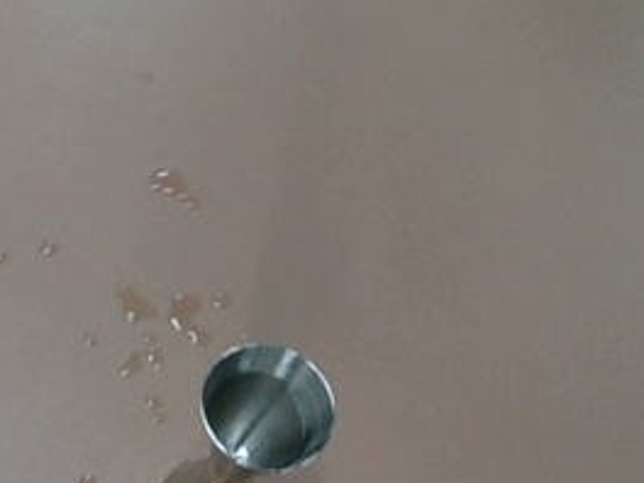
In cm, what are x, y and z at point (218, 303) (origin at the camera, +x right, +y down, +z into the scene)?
(-5.2, 3.1, 46.8)

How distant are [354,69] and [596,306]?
19.0cm

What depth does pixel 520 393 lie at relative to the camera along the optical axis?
19.43 inches

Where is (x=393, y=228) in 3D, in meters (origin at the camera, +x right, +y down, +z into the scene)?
(0.037, -0.006, 0.526)

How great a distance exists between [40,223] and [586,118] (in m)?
0.34

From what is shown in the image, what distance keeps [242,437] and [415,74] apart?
0.31 meters

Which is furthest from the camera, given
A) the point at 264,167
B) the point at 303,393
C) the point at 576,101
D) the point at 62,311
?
the point at 576,101

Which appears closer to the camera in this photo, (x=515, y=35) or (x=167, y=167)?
(x=167, y=167)

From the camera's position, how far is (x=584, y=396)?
50.4 centimetres

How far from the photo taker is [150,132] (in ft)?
1.67

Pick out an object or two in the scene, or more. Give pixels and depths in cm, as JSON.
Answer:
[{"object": "jigger", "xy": [250, 432], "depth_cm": 33.8}]

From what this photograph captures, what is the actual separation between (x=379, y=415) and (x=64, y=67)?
9.93 inches

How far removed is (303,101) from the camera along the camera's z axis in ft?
1.82

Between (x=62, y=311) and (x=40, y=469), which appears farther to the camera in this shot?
(x=62, y=311)

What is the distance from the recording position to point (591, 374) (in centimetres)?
51.3

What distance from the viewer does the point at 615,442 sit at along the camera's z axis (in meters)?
0.50

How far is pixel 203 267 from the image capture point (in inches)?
18.76

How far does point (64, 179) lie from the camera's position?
1.572 feet
